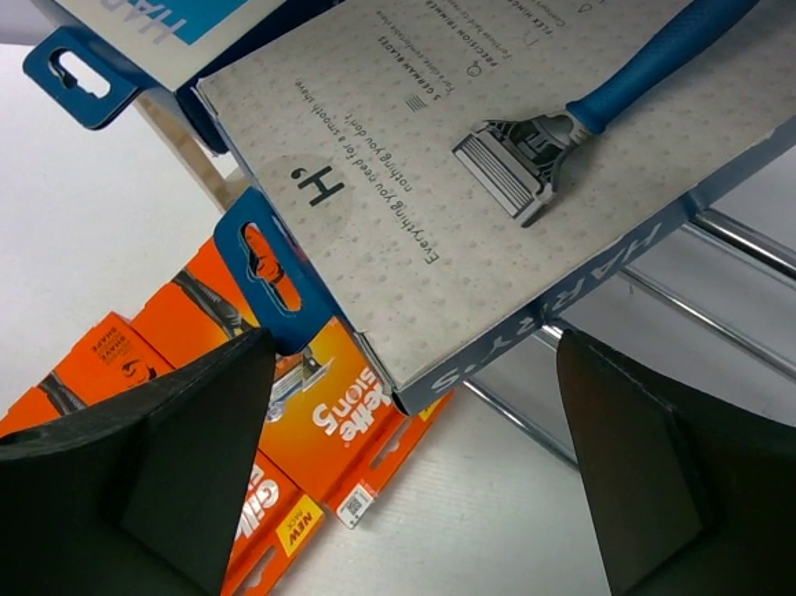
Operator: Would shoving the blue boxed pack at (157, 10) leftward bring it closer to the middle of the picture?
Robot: No
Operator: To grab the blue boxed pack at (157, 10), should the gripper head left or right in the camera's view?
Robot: Left
